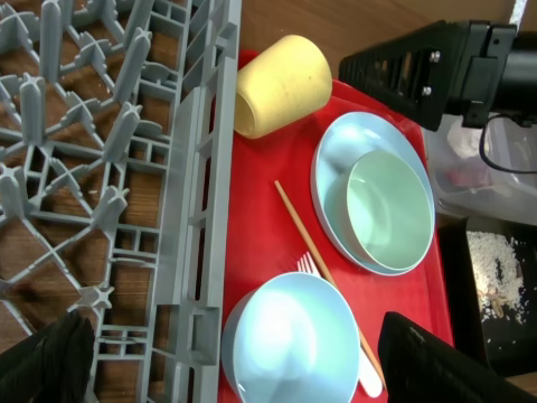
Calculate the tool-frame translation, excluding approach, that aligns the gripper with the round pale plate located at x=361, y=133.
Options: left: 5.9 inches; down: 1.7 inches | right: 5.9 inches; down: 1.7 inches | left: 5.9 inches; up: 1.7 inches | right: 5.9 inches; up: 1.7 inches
right: 5.9 inches; down: 1.7 inches
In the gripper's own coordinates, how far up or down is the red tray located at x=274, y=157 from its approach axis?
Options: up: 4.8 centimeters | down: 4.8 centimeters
down: 4.8 centimeters
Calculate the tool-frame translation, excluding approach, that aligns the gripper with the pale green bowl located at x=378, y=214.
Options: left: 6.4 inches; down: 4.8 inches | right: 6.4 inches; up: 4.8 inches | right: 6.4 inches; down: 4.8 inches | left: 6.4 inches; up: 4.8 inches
right: 6.4 inches; down: 4.8 inches
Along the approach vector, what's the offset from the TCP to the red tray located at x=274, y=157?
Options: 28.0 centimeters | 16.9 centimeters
28.0 centimeters
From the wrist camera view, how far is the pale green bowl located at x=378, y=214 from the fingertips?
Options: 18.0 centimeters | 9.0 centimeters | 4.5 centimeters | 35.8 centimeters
35.8 centimeters
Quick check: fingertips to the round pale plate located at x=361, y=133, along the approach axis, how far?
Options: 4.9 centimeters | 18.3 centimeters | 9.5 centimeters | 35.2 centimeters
35.2 centimeters
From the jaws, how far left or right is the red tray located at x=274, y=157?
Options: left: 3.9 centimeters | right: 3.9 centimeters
right: 3.9 centimeters
